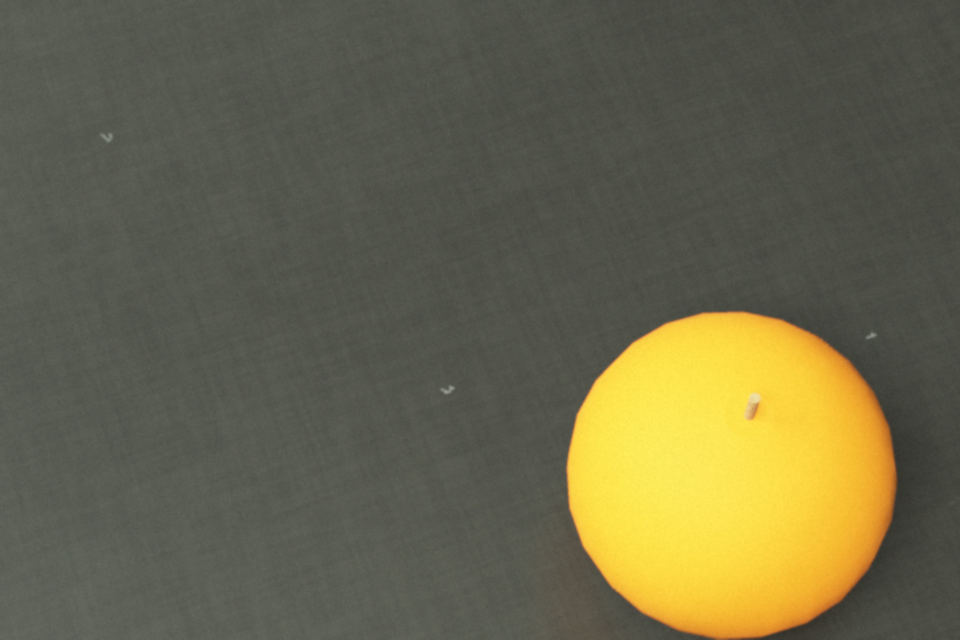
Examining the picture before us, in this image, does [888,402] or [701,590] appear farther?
[888,402]

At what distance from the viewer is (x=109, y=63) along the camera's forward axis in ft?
2.037

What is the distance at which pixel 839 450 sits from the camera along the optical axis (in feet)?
1.634

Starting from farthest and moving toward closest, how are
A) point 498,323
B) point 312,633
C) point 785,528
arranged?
1. point 498,323
2. point 312,633
3. point 785,528

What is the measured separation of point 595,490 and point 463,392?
0.078m

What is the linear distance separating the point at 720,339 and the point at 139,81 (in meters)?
0.202

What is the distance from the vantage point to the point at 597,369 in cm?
58.1

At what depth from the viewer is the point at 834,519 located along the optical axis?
0.496m

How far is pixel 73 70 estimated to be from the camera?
2.033 feet

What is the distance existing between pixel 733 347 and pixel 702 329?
0.011 meters

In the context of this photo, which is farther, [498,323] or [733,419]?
[498,323]

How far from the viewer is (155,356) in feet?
1.906

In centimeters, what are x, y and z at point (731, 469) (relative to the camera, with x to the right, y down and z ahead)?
(5.7, 3.4, 49.2)

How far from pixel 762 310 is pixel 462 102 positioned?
0.105 metres

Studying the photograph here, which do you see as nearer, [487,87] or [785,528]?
[785,528]

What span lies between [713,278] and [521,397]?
0.064m

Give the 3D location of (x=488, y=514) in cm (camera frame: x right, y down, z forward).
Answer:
(0.2, 5.1, 56.3)

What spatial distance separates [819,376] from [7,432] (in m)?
0.215

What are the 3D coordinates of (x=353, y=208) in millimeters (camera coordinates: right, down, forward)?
(-35, -31, 601)

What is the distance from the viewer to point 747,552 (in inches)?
19.40

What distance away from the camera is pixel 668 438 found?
0.497m

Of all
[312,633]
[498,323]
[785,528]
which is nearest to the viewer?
[785,528]

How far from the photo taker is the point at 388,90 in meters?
0.618
